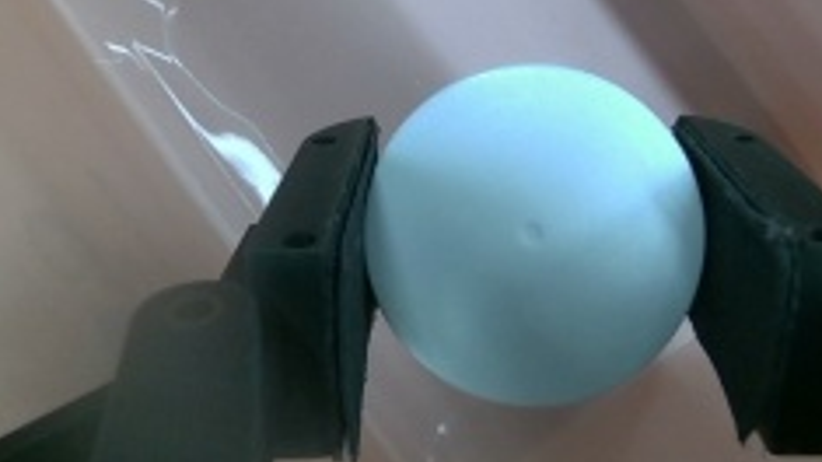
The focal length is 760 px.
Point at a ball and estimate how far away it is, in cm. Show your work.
Location: (533, 211)
Opposite edges: (535, 68), (535, 404)
Apparent span = 404 − 68 = 336 px
Actual span ≈ 3.9 cm
Distance = focal length × actual span ÷ apparent span = 760 × 3.9 ÷ 336 = 8.8 cm
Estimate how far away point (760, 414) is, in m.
0.077
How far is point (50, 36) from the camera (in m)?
0.215
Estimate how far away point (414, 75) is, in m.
0.214
